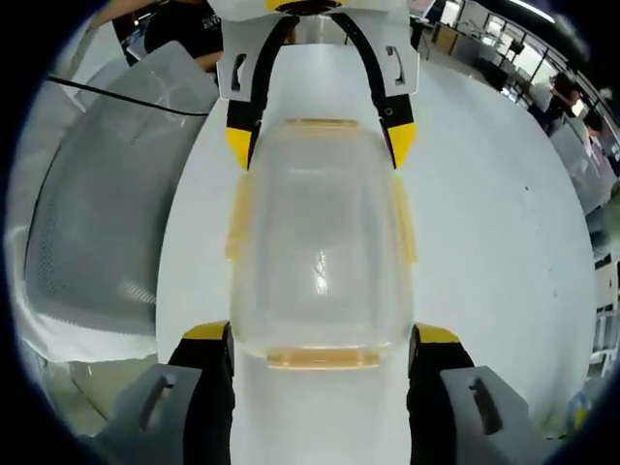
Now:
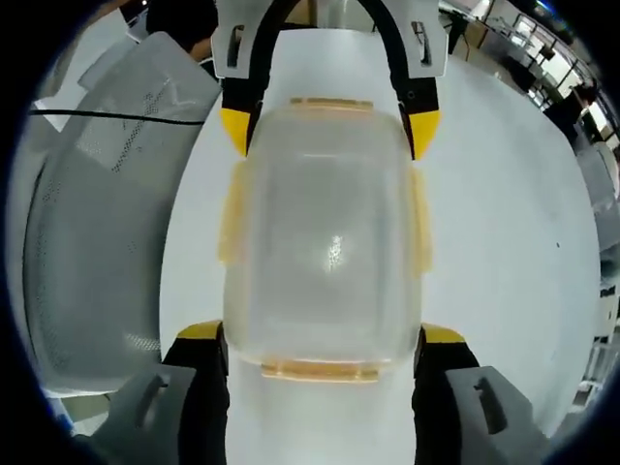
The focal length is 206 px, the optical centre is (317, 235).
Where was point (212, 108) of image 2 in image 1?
[214, 106]
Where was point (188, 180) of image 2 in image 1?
[195, 150]
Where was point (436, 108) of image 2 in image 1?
moved
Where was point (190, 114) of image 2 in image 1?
[195, 108]
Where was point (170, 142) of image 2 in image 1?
[178, 126]
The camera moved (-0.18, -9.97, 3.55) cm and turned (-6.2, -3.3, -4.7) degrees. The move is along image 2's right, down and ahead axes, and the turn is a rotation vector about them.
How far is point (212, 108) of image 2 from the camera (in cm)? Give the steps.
Match in image 1: (214, 106)
Lens distortion: too large to triangulate
Depth by eye ≈ 23.4 cm
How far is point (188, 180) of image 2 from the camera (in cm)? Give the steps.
Match in image 1: (195, 150)
Lens distortion: too large to triangulate
Depth by eye ≈ 20.1 cm
